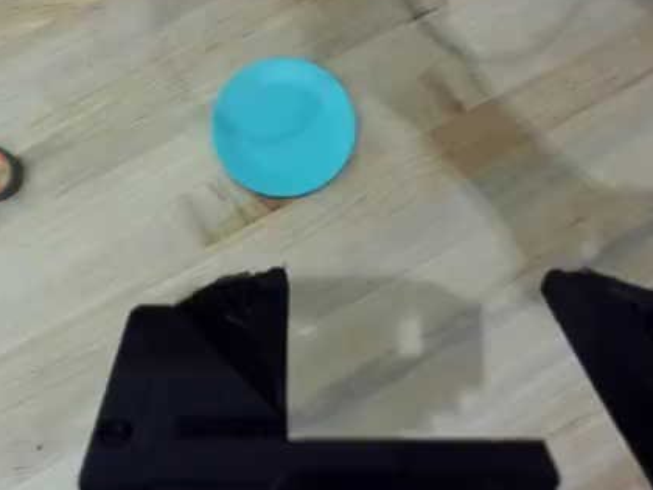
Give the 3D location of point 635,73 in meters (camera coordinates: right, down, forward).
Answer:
(0.255, -0.142, 0.487)

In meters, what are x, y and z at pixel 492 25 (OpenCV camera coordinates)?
(0.138, -0.184, 0.483)

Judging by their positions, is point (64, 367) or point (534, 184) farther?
point (534, 184)

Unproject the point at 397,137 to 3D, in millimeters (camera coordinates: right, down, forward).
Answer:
(57, -87, 463)

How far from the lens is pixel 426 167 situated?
0.462 m

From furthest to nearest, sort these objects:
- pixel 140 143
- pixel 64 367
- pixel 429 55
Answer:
pixel 429 55 → pixel 140 143 → pixel 64 367

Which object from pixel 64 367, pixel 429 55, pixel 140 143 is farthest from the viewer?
pixel 429 55

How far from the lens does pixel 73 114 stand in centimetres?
44.5

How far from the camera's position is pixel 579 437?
0.442m

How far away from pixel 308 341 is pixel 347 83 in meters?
0.211

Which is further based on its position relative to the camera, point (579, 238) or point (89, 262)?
point (579, 238)

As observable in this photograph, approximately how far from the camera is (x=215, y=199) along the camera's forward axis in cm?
44.4

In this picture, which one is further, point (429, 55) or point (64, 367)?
point (429, 55)

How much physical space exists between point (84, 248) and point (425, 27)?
33.1 cm

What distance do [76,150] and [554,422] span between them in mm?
427

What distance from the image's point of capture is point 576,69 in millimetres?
483

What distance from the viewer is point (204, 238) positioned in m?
0.440

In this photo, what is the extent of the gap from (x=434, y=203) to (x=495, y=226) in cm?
5.1

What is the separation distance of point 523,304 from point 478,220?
0.074 m

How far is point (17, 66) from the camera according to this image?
1.465 ft

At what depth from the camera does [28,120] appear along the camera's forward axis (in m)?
0.441

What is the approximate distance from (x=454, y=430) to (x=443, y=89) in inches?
10.61

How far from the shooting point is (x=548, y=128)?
0.474 meters
